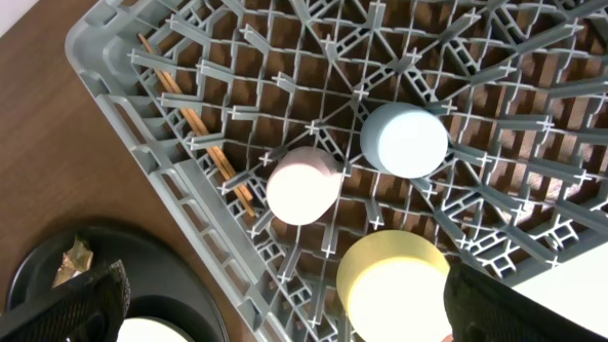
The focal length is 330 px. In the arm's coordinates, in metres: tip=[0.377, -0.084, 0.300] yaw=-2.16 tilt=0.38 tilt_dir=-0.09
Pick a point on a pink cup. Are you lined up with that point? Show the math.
Pink cup: at (302, 186)
Where the gripper would land: (329, 172)
Gap right in the picture ≈ -0.022 m
Gap up in the picture ≈ -0.011 m
Picture right, in the arm's axes = (cos(yaw), sin(yaw)) = (cos(-2.16), sin(-2.16)) = (-0.556, -0.831)
Picture up, in the arm's axes = (-sin(yaw), cos(yaw)) = (0.831, -0.556)
Move = gap right × picture right + gap up × picture up = -0.022 × (-0.556, -0.831) + (-0.011) × (0.831, -0.556) = (0.003, 0.024) m
New position = tip + move = (0.377, -0.084) + (0.003, 0.024) = (0.380, -0.060) m
Length of the move = √(0.003² + 0.024²) = 0.024 m
Lined up (within 0.02 m)? 0.024 ≥ 0.02, so no
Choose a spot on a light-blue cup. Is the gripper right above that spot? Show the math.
Light-blue cup: at (403, 140)
Where the gripper would land: (329, 172)
Gap right in the picture ≈ 0.062 m
Gap up in the picture ≈ 0.032 m
Picture right, in the arm's axes = (cos(yaw), sin(yaw)) = (cos(-2.16), sin(-2.16)) = (-0.556, -0.831)
Picture up, in the arm's axes = (-sin(yaw), cos(yaw)) = (0.831, -0.556)
Move = gap right × picture right + gap up × picture up = 0.062 × (-0.556, -0.831) + 0.032 × (0.831, -0.556) = (-0.008, -0.069) m
New position = tip + move = (0.377, -0.084) + (-0.008, -0.069) = (0.369, -0.153) m
Length of the move = √((-0.008)² + (-0.069)²) = 0.069 m
Lined up (within 0.02 m)? 0.069 ≥ 0.02, so no
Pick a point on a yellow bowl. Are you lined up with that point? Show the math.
Yellow bowl: at (390, 287)
Where the gripper would land: (329, 172)
Gap right in the picture ≈ 0.058 m
Gap up in the picture ≈ -0.105 m
Picture right, in the arm's axes = (cos(yaw), sin(yaw)) = (cos(-2.16), sin(-2.16)) = (-0.556, -0.831)
Picture up, in the arm's axes = (-sin(yaw), cos(yaw)) = (0.831, -0.556)
Move = gap right × picture right + gap up × picture up = 0.058 × (-0.556, -0.831) + (-0.105) × (0.831, -0.556) = (-0.120, 0.010) m
New position = tip + move = (0.377, -0.084) + (-0.120, 0.010) = (0.257, -0.074) m
Length of the move = √((-0.120)² + 0.010²) = 0.120 m
Lined up (within 0.02 m)? 0.120 ≥ 0.02, so no
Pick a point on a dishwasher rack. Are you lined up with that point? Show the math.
Dishwasher rack: at (113, 34)
Where the gripper would land: (329, 172)
Gap right in the picture ≈ -0.240 m
Gap up in the picture ≈ 0.141 m
Picture right, in the arm's axes = (cos(yaw), sin(yaw)) = (cos(-2.16), sin(-2.16)) = (-0.556, -0.831)
Picture up, in the arm's axes = (-sin(yaw), cos(yaw)) = (0.831, -0.556)
Move = gap right × picture right + gap up × picture up = -0.240 × (-0.556, -0.831) + 0.141 × (0.831, -0.556) = (0.251, 0.121) m
New position = tip + move = (0.377, -0.084) + (0.251, 0.121) = (0.628, 0.037) m
Length of the move = √(0.251² + 0.121²) = 0.279 m
Lined up (within 0.02 m)? 0.279 ≥ 0.02, so no
